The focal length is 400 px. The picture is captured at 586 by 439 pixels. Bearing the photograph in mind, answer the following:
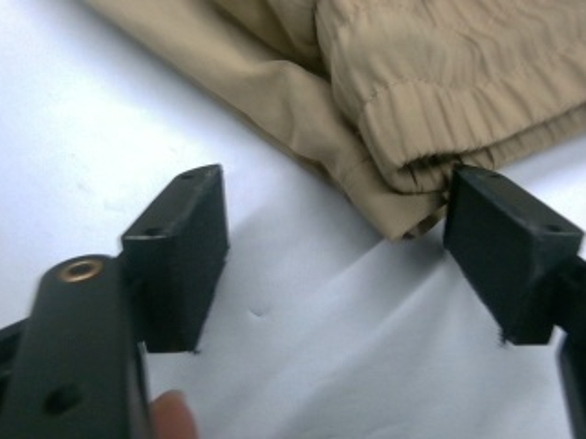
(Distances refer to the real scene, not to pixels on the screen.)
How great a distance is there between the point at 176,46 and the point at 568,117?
0.108m

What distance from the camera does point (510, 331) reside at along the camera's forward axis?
0.068 m

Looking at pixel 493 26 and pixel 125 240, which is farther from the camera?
pixel 493 26

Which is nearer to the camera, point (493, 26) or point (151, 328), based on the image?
point (151, 328)

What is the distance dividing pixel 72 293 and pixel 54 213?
2.38 inches

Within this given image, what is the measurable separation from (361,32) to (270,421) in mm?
89

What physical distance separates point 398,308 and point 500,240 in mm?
36

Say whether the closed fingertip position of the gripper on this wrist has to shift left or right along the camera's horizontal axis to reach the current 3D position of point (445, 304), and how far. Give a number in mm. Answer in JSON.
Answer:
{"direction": "right", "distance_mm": 28}

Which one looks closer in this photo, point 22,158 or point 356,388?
point 356,388

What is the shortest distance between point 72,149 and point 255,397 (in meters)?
0.089

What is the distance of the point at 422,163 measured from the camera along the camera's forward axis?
0.296ft

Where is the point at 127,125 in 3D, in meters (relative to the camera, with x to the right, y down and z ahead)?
(-0.050, -0.029, 0.125)

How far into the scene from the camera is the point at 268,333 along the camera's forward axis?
97mm

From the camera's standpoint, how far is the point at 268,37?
10.3 cm

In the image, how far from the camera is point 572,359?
0.195 feet

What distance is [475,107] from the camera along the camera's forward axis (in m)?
0.096

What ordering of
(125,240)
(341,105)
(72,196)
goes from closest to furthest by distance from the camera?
1. (125,240)
2. (341,105)
3. (72,196)

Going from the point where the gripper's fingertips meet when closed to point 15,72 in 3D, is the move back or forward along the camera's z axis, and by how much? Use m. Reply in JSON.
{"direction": "forward", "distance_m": 0.027}

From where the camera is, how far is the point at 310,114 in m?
0.093

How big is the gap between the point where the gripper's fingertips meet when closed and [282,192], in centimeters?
1.6

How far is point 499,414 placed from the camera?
3.48 inches

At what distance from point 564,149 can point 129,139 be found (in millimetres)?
132

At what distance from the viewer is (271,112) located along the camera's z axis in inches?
4.01

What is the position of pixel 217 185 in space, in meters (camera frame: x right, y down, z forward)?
(-0.017, -0.008, 0.089)

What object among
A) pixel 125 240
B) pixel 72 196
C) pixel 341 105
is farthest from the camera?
pixel 72 196

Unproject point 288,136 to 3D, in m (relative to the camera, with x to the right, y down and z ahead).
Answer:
(-0.001, -0.022, 0.104)

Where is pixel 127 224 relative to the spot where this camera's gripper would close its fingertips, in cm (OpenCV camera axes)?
(-5.6, 0.6, 0.3)
